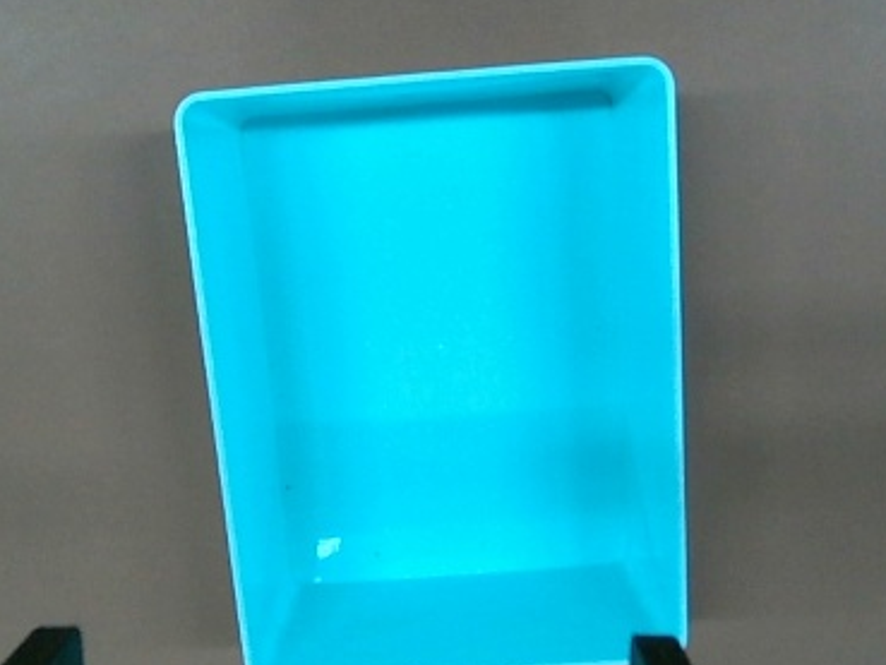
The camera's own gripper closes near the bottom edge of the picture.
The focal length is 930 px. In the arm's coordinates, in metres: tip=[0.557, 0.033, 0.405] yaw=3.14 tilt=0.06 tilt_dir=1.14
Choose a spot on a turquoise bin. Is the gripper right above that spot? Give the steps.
Turquoise bin: pixel (433, 258)
Where the gripper would land: (418, 302)
Gap right in the picture ≈ 0.009 m
Gap up in the picture ≈ 0.026 m
Picture right, in the arm's axes = (cos(yaw), sin(yaw)) = (cos(3.14), sin(3.14)) = (-1.000, 0.002)
Picture up, in the arm's axes = (-sin(yaw), cos(yaw)) = (-0.002, -1.000)
Move = gap right * picture right + gap up * picture up = 0.009 * (-1.000, 0.002) + 0.026 * (-0.002, -1.000) = (-0.009, -0.026) m
Target = tip + move = (0.557, 0.033) + (-0.009, -0.026) = (0.548, 0.007) m
Distance to move = sqrt((-0.009)^2 + (-0.026)^2) = 0.028 m
Lined up (within 0.02 m)? 0.028 >= 0.02, so no
